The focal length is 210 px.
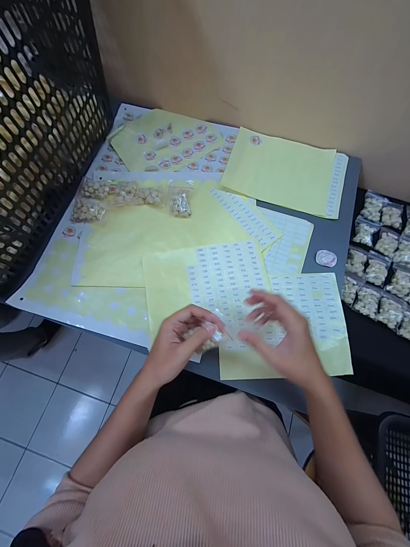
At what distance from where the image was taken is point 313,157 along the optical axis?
1.456 feet

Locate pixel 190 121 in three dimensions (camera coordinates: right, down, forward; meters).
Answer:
(-0.032, -0.332, 0.463)

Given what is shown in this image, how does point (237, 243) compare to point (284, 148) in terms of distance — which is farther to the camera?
point (284, 148)

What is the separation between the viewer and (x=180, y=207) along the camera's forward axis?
1.306 feet

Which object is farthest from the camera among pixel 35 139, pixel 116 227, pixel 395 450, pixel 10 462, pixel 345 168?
pixel 10 462

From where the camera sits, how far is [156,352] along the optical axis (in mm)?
264

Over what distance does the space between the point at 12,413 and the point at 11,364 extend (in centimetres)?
24.5

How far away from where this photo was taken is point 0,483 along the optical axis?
3.258ft

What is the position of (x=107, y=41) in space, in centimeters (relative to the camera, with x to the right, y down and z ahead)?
(-18.3, -43.4, 39.8)

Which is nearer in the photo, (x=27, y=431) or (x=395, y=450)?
(x=395, y=450)

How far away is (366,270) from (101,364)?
1.404m

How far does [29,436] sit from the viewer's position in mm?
1066

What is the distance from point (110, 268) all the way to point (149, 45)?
1.404 ft

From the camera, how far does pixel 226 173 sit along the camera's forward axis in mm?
429

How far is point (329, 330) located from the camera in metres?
0.343

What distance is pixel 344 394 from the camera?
1161 mm

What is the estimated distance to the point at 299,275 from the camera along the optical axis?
371mm

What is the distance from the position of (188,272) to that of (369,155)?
3.173 feet

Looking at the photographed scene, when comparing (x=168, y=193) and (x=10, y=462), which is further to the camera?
(x=10, y=462)

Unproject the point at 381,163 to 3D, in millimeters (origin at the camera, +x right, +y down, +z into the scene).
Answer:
(698, -434, 836)

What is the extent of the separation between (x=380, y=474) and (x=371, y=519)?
26.8 centimetres

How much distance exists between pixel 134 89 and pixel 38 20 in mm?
263

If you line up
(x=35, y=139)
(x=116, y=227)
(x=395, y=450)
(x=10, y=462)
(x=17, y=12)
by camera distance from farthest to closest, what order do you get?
(x=10, y=462)
(x=395, y=450)
(x=116, y=227)
(x=35, y=139)
(x=17, y=12)
